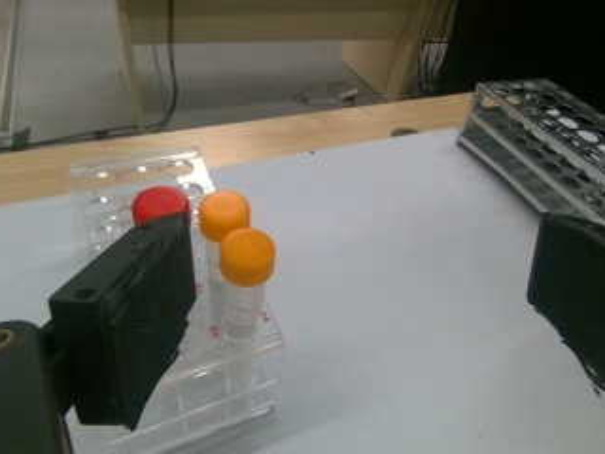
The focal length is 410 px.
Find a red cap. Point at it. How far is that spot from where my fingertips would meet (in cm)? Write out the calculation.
Where the fingertips would meet: at (355, 234), depth ~ 11.2 cm
Red cap: at (161, 201), depth ~ 15.3 cm
Forward = object depth - fingertip depth = 15.3 - 11.2 = 4.1 cm
Right of the fingertips ~ -6.9 cm
Down from the fingertips ~ -1.2 cm
Total distance = sqrt(forward**2 + right**2 + down**2) = sqrt(4.1**2 + (-6.9)**2 + (-1.2)**2) = 8.1 cm
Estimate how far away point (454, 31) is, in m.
1.408
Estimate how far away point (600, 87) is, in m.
1.041
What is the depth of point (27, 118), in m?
1.513
